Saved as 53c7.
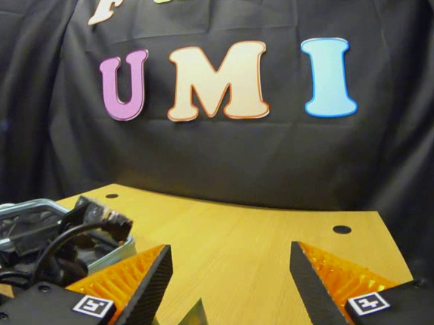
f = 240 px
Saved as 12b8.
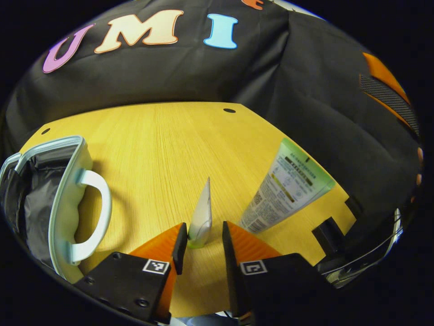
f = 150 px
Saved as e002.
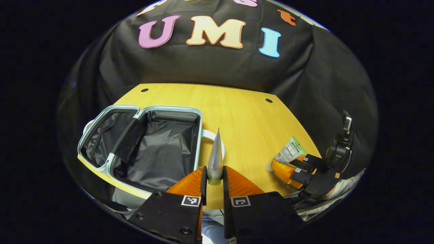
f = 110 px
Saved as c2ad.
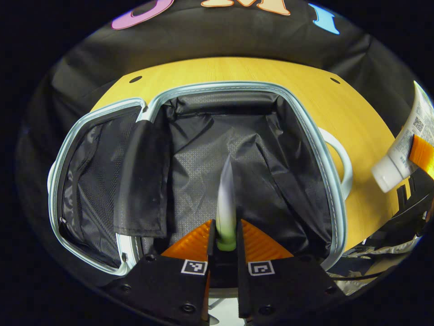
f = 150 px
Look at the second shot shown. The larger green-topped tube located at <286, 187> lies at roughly 110 mm from the camera.
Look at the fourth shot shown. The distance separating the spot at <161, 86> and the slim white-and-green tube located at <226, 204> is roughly 389 mm.
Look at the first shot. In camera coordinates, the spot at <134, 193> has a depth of 893 mm.
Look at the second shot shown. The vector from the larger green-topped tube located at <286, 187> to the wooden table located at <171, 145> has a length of 265 mm.
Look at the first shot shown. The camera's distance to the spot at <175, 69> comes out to 792 mm.
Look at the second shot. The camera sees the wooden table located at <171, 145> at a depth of 311 mm.
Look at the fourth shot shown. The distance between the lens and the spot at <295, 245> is 139 mm.
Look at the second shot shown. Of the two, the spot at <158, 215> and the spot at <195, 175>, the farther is the spot at <195, 175>.
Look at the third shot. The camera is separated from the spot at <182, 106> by 346 mm.
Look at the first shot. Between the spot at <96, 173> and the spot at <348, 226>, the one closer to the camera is the spot at <348, 226>.
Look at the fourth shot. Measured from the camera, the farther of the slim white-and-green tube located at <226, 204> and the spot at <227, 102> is the spot at <227, 102>.
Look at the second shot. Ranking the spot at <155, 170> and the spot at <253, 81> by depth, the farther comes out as the spot at <253, 81>.
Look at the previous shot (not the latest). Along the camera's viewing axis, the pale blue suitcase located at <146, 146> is 281 mm out.
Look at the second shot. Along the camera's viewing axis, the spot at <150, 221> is 169 mm out.
